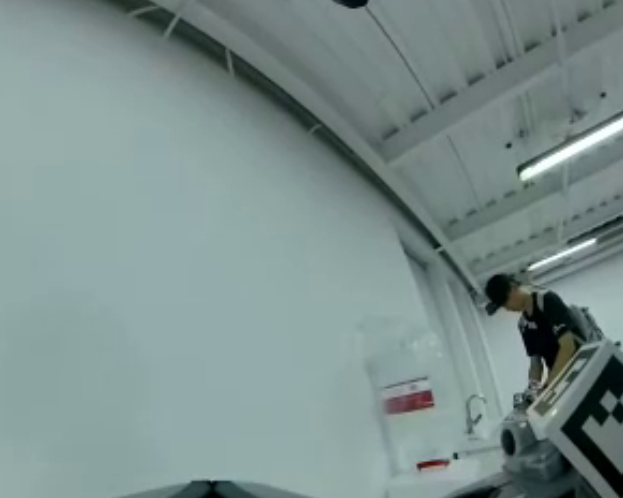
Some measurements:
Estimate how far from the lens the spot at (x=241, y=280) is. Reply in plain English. The z-distance from the camera to the spot at (x=241, y=280) is 816 mm.
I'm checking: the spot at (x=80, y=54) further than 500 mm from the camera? yes
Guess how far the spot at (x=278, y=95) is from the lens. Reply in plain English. The camera's distance to the spot at (x=278, y=95) comes out to 1851 mm.
